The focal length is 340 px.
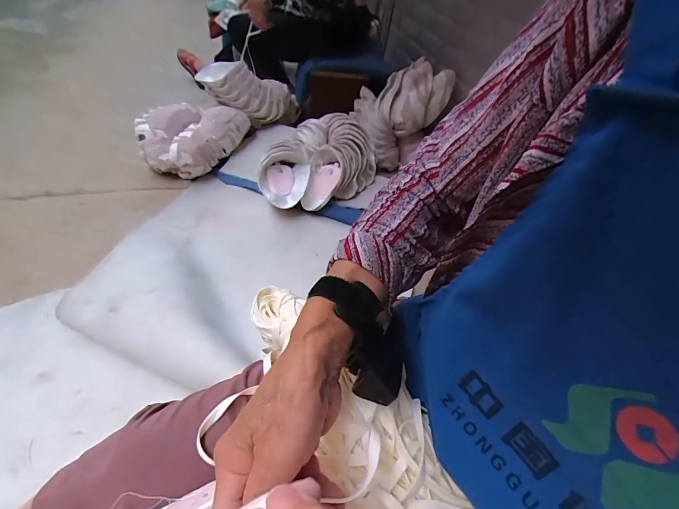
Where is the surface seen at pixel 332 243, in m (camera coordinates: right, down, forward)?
(-0.021, -0.034, 1.043)

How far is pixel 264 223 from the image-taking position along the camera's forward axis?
42.10 inches

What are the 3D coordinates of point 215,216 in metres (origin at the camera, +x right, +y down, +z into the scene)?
(-0.401, -0.122, 1.086)

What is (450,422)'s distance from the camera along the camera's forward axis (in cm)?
24.4

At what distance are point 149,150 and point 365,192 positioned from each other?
750 millimetres

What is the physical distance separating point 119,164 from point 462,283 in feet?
4.75

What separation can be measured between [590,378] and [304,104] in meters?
1.56

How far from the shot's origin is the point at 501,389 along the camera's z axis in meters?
0.23

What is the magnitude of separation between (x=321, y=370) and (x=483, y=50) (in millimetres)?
1343

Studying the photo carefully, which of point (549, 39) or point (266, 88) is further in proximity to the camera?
point (266, 88)

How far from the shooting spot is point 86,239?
39.14 inches

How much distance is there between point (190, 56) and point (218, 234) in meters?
1.58

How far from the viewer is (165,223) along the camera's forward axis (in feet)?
3.29

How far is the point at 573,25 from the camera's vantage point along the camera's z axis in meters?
0.18

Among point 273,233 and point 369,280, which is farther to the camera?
point 273,233

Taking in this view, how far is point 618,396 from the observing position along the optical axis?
6.95 inches

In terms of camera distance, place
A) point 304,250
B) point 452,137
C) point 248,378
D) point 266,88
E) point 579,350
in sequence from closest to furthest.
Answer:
1. point 579,350
2. point 452,137
3. point 248,378
4. point 304,250
5. point 266,88

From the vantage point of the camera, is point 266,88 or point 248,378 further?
point 266,88

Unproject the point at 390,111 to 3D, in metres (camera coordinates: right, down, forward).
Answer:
(0.187, -0.521, 1.224)

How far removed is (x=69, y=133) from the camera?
1369 mm

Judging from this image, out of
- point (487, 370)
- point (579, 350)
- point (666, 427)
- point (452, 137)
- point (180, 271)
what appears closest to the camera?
point (666, 427)

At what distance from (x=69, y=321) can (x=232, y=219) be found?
0.51 meters

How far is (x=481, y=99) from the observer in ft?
0.83
